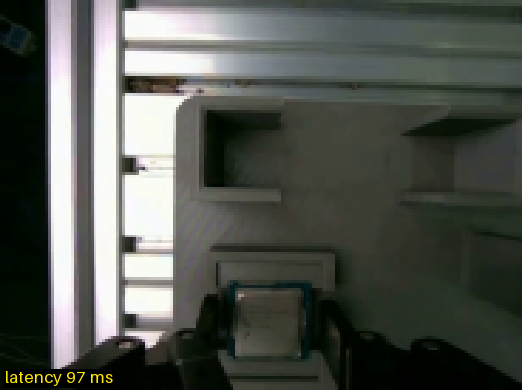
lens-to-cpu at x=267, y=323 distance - 150 mm
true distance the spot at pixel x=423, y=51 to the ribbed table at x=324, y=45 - 50 mm
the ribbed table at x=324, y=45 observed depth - 169 mm
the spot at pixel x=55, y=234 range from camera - 166 mm
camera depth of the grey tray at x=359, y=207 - 163 mm
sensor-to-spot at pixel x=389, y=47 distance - 170 mm
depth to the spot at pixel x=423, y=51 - 170 mm
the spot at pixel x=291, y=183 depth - 162 mm
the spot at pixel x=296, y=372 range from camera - 156 mm
